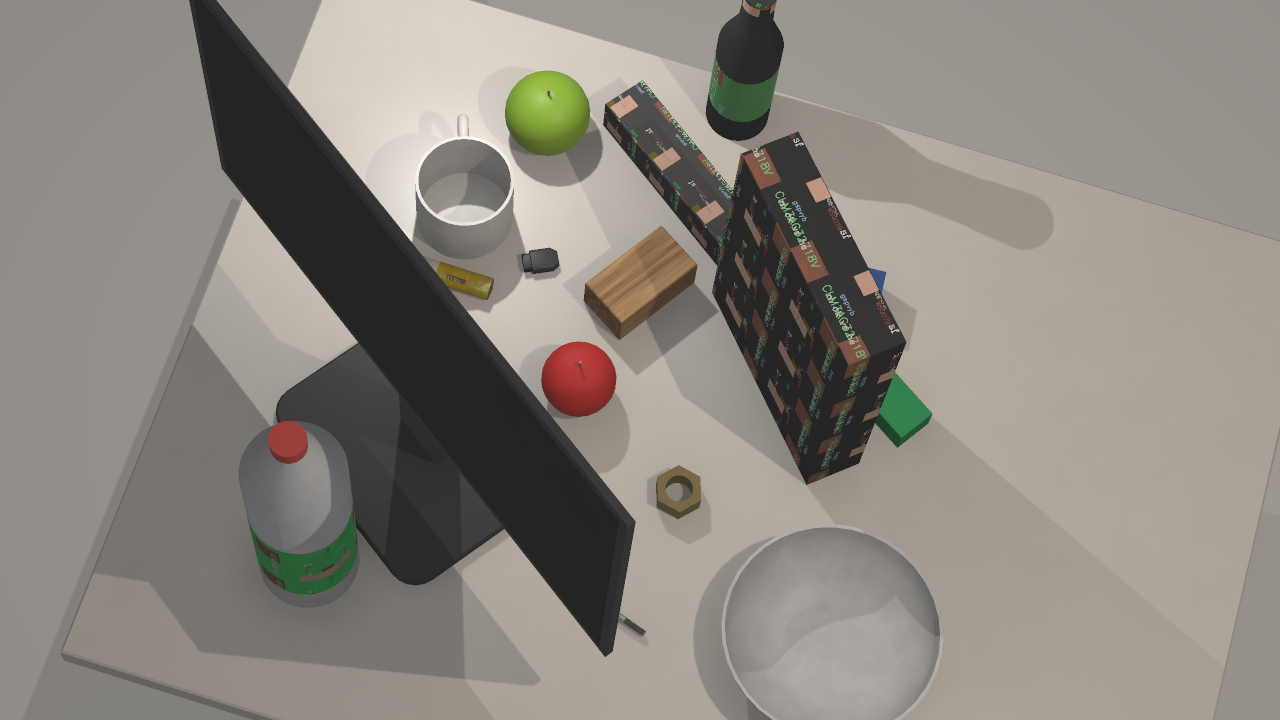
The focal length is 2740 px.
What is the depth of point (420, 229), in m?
2.53
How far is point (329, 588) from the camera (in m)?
2.37
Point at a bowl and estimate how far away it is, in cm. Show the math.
Pixel: (832, 627)
Edge pixels: (722, 622), (941, 622)
Span in pixels = 941 − 722 = 219 px
True span ≈ 19.1 cm
Distance from the camera = focal length × true span / span in pixels = 2740 × 19.1 / 219 = 239.0 cm
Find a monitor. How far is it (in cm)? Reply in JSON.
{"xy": [417, 358], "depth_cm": 221.1}
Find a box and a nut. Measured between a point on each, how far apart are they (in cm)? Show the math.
Box: pixel (671, 164), depth ≈ 253.2 cm
Nut: pixel (681, 478), depth ≈ 245.2 cm
Difference in the image plane ≈ 28.6 cm
Depth difference = 253.2 − 245.2 = 8.0 cm
Total distance = √(difference in the image plane² + depth difference²) = √(28.6² + 8.0²) = 29.7 cm
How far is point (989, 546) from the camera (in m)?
2.46
